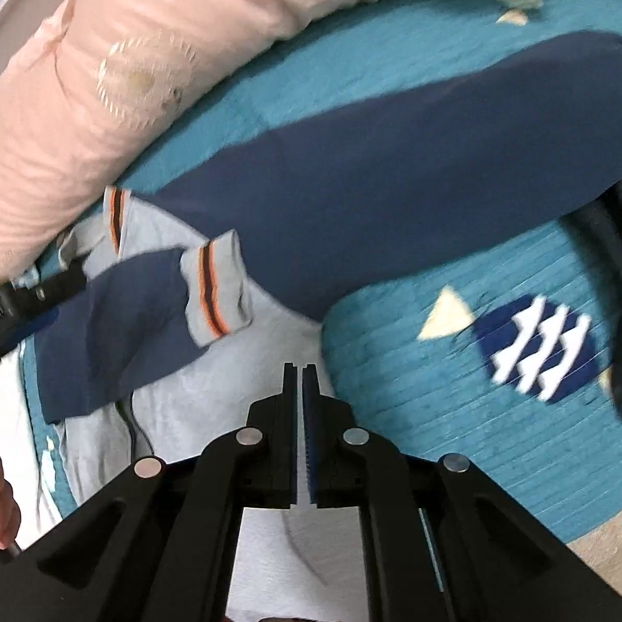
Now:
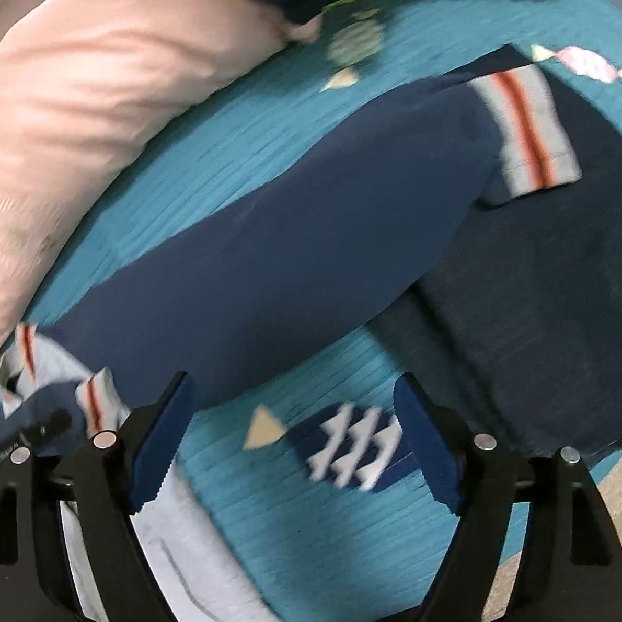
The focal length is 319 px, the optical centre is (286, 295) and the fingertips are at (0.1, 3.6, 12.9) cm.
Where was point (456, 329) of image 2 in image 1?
out of view
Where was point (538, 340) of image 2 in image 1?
out of view
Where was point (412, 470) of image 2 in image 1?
[587, 380]
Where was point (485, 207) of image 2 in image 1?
out of view
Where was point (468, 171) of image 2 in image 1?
out of view
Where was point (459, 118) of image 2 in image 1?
out of view
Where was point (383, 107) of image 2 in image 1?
[577, 41]
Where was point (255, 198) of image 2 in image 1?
[451, 83]
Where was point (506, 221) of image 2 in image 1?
out of view
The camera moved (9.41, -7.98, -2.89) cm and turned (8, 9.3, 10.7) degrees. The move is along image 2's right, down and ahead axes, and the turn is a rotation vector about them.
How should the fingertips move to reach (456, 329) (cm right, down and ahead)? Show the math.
Same point in image 1: out of view, so can't triangulate
Depth by eye ≈ 17.2 cm
Right of the camera ≈ 10.2 cm
Down from the camera ≈ 2.0 cm
From the fingertips = (right, down, depth) − fingertips = (10.2, 2.0, 17.2) − (0.1, 3.6, 12.9) = (10.1, -1.6, 4.3) cm
Would the fingertips close on that exact spot? no
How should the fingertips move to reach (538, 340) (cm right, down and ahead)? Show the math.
Same point in image 1: out of view, so can't triangulate
Depth by eye ≈ 14.8 cm
Right of the camera ≈ 15.3 cm
Down from the camera ≈ 2.7 cm
From the fingertips = (right, down, depth) − fingertips = (15.3, 2.7, 14.8) − (0.1, 3.6, 12.9) = (15.2, -0.9, 1.9) cm
Would the fingertips close on that exact spot? no
